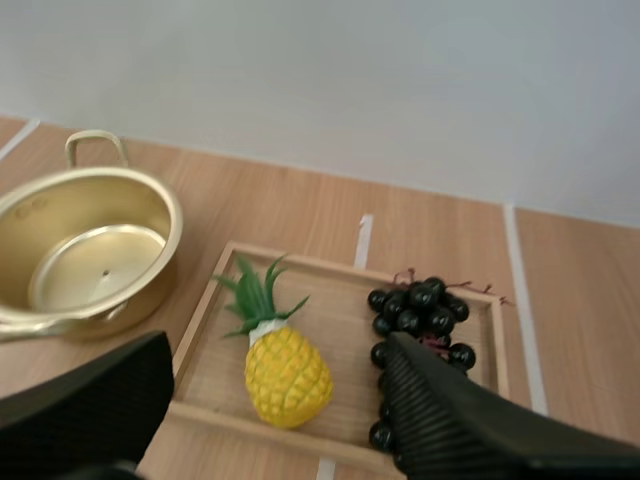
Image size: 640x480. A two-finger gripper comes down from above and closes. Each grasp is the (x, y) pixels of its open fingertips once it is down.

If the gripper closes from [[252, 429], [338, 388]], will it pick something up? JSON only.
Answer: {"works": false, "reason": "off_balance"}

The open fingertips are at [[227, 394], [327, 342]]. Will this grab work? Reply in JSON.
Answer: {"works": true}

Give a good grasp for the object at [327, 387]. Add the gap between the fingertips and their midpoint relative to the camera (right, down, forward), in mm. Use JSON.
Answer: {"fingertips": [[229, 356], [310, 327]], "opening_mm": 66, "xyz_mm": [-40, 77, 304]}

